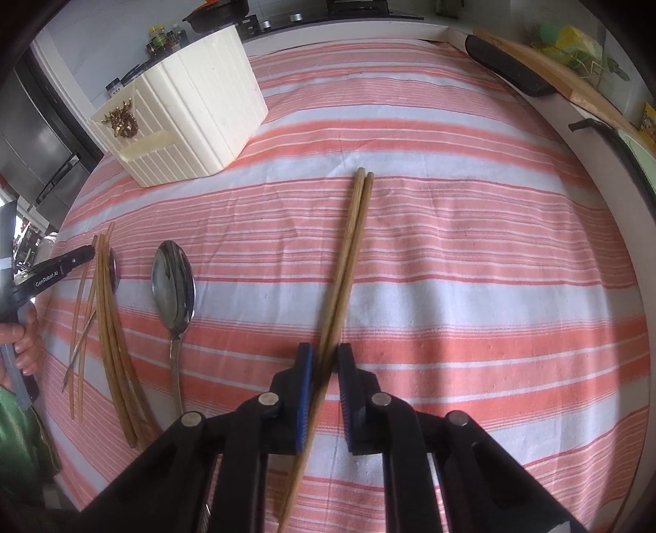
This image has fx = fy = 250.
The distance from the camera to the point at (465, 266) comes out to 5 inches.
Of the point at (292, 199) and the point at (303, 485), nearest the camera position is the point at (303, 485).
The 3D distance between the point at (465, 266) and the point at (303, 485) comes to 6 inches.
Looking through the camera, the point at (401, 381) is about 4 inches away.
